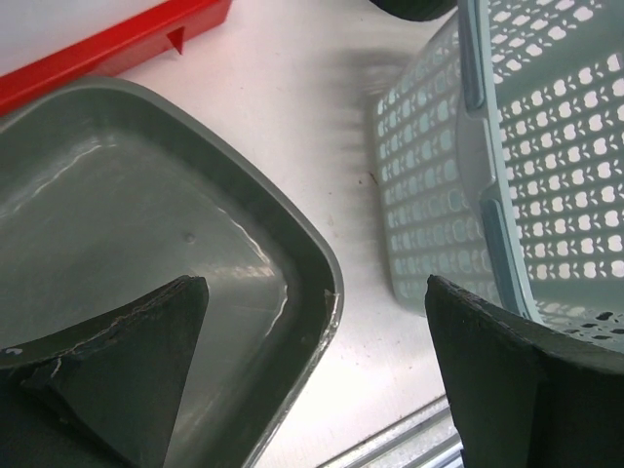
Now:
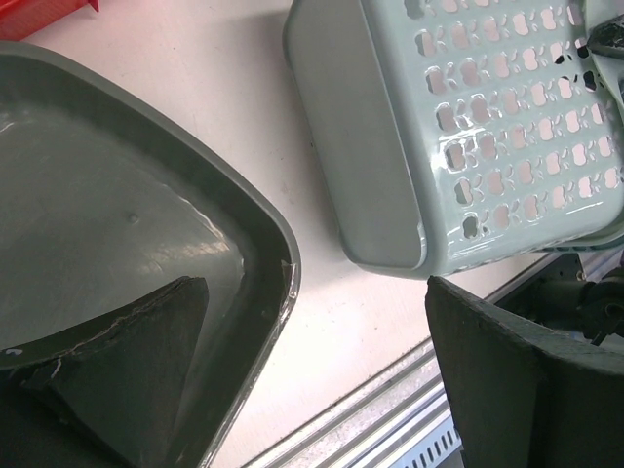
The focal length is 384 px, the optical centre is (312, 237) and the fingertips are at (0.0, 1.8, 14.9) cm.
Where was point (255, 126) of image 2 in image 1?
[309, 161]
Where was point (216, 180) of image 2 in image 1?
[269, 207]
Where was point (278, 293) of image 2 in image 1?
[319, 321]
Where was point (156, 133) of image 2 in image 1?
[222, 161]
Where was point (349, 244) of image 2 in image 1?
[392, 281]
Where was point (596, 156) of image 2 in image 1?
out of view
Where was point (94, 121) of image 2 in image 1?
[167, 147]
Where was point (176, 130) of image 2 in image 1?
[238, 158]
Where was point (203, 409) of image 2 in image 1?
[237, 429]
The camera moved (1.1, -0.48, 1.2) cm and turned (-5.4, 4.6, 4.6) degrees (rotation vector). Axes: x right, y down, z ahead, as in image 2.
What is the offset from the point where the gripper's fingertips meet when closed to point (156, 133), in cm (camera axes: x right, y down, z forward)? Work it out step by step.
Match in image 1: (222, 161)
Lens distortion: small
Without the rotation = (222, 161) rotated by (5.4, -4.6, -4.6) degrees = (179, 129)
Parallax in x = 179 - 156 = 23 px
Pixels from centre = 179 - 312 = -133 px
Depth = (focal length · move right - pixels from centre · move ahead) / parallax = (384 · 1.1 - (-133) · 1.2) / 23 = (422.4 - (-159.6)) / 23 = 582 / 23 = 25.3 cm
Right of the camera ≈ -10.4 cm
Down from the camera ≈ -7.0 cm
Offset = (right, down, depth) - fingertips = (-10.4, -7.0, 25.3) - (0.0, 1.8, 14.9) = (-10.4, -8.8, 10.4) cm
Between the fingers? no
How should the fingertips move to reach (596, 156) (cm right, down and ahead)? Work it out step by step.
Match in image 1: out of view, so can't triangulate
Depth by eye ≈ 25.1 cm
Right of the camera ≈ 18.9 cm
Down from the camera ≈ -5.4 cm
Offset = (right, down, depth) - fingertips = (18.9, -5.4, 25.1) - (0.0, 1.8, 14.9) = (18.9, -7.2, 10.2) cm
Between the fingers? no
